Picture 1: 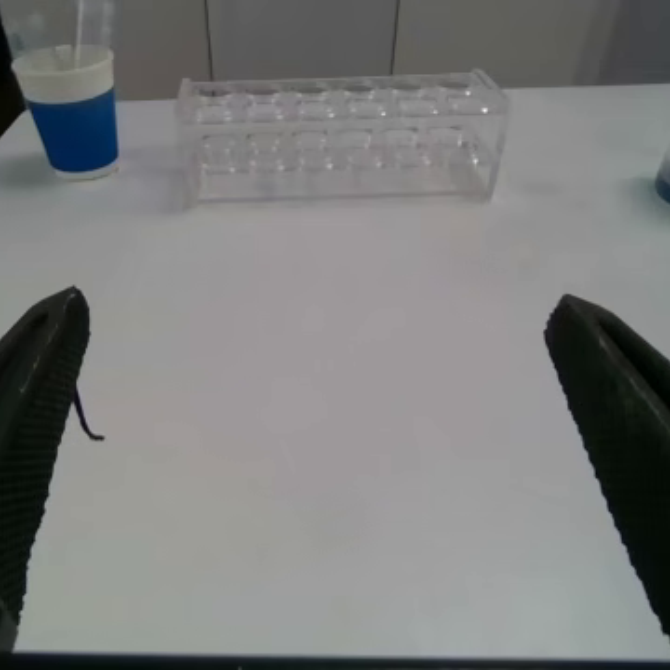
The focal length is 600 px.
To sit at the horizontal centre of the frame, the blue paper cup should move right.
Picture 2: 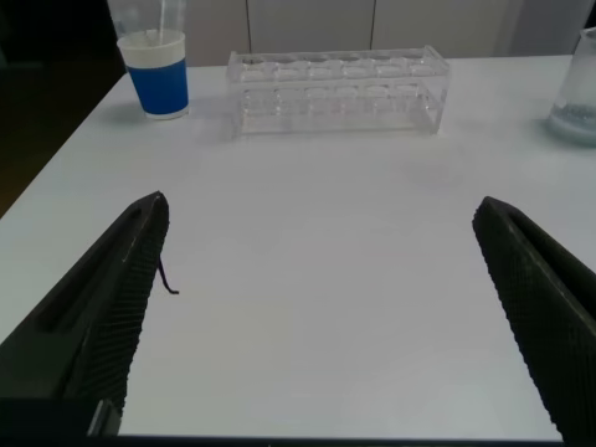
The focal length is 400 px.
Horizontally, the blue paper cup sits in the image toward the left.
